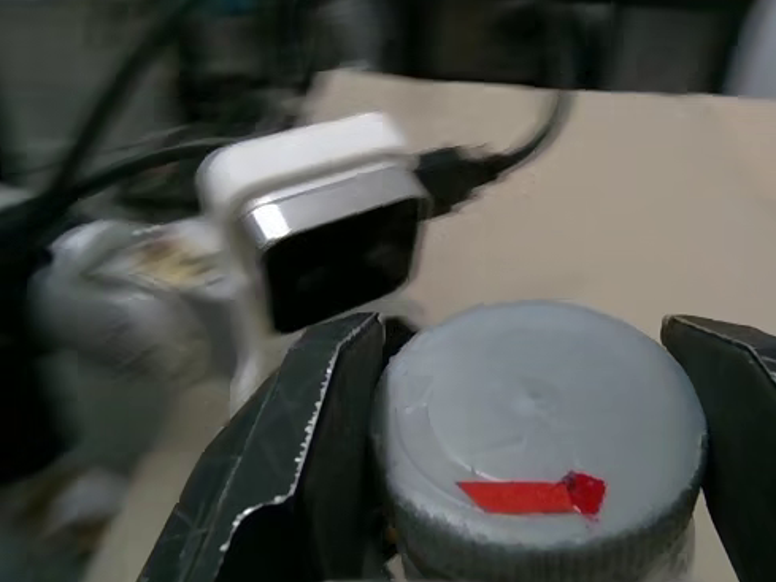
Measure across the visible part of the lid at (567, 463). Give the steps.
Real span ≈ 4.0 cm
Edge pixels: (377, 413), (697, 497)
Apparent span = √((697 - 377)² + (497 - 413)²) = 331 px
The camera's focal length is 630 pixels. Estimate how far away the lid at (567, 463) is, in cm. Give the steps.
Distance from the camera = focal length · real span / apparent span = 630 · 4.0 / 331 = 7.6 cm
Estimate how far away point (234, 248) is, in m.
0.142
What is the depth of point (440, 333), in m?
0.092
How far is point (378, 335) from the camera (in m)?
0.091
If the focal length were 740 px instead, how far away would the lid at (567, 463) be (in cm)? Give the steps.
Distance from the camera = focal length · real span / apparent span = 740 · 4.0 / 331 = 8.9 cm
